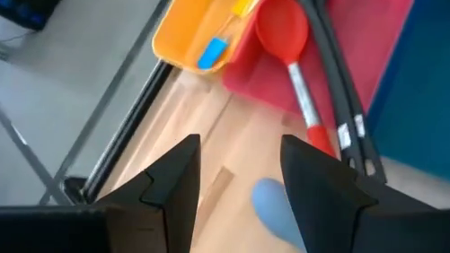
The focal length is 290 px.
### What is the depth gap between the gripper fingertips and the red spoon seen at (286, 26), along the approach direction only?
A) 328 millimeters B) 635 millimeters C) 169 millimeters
A

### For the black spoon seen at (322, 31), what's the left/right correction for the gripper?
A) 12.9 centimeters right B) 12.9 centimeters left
A

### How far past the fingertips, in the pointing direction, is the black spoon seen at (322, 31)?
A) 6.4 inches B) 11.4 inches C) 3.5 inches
B

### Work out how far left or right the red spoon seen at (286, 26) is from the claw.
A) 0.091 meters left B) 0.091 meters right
B

